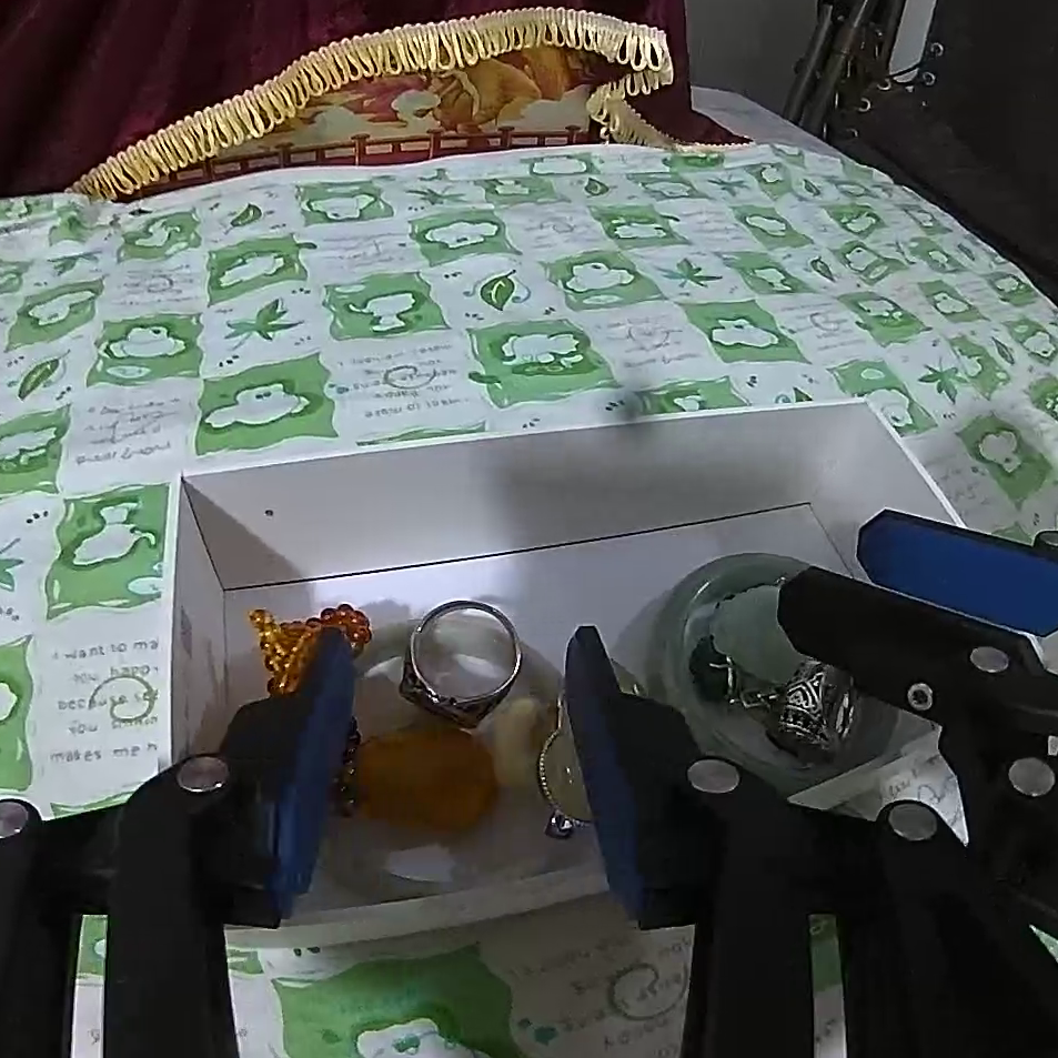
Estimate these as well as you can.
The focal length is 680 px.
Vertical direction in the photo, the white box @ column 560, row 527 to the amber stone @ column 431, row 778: down.
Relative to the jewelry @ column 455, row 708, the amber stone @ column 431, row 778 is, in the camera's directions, 0.5 centimetres left, 1.3 centimetres down and 0.7 centimetres back.
